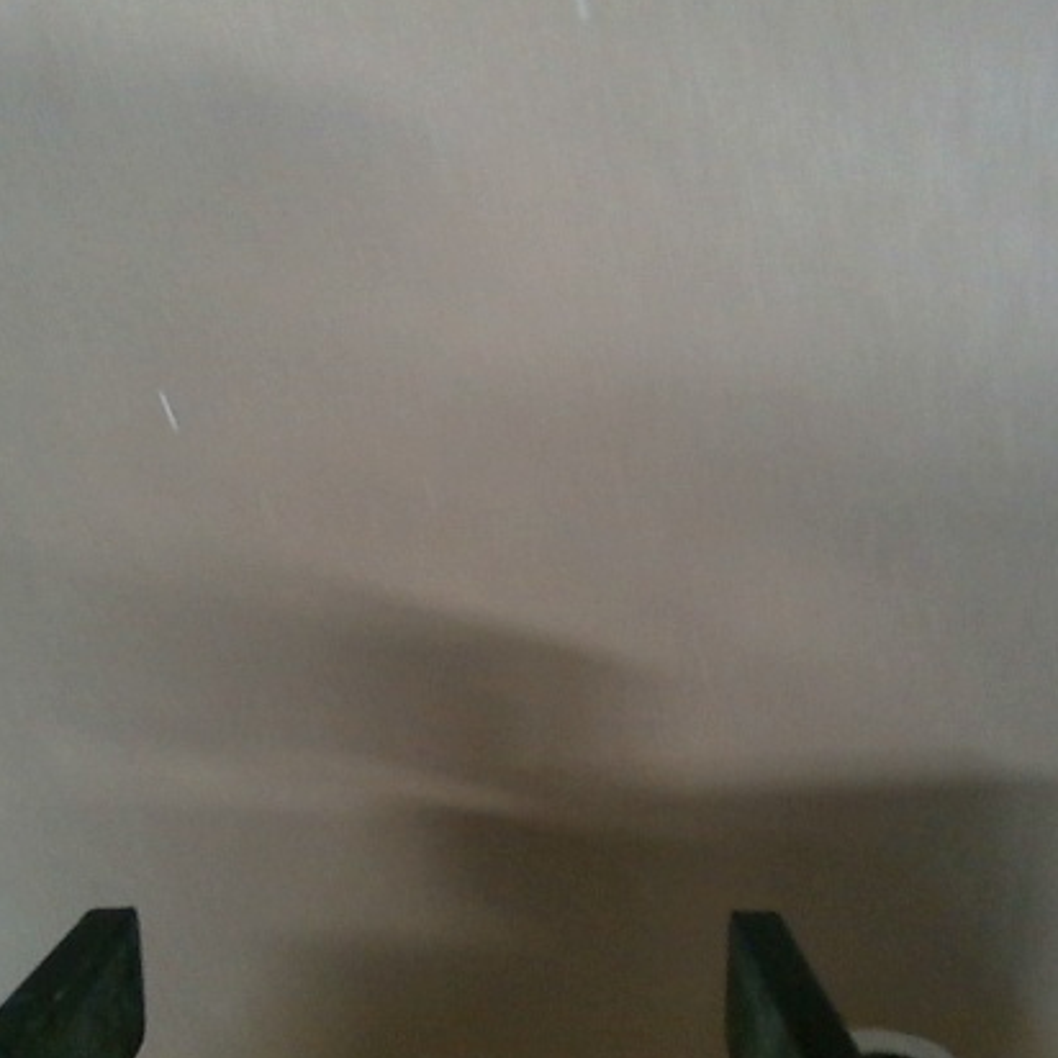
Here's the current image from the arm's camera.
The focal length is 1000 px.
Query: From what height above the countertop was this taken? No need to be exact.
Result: 17 cm.
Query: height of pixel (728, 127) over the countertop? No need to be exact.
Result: 0 cm.
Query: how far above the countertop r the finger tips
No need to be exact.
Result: 5 cm.
